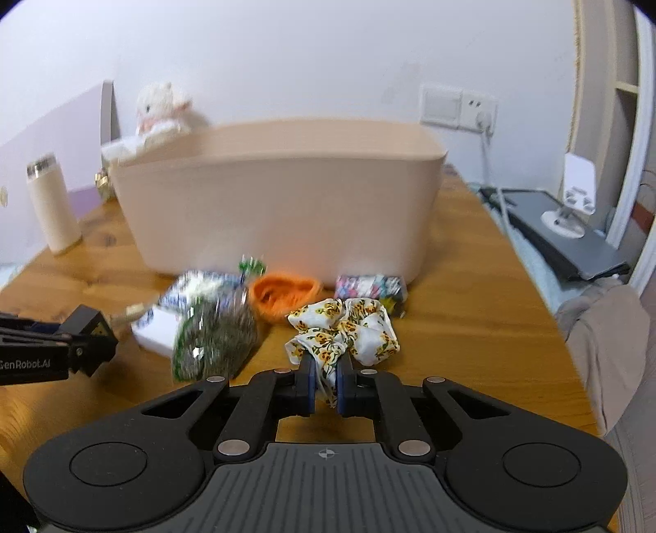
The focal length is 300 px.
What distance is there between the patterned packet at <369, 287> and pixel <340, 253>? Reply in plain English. About 33 millimeters.
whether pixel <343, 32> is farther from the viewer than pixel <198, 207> Yes
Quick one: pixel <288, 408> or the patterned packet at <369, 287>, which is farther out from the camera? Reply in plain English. The patterned packet at <369, 287> is further away.
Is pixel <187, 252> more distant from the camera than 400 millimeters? No
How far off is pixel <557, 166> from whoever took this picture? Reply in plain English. 554 millimeters or so.
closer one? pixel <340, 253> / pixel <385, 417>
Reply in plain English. Pixel <385, 417> is the nearer one.
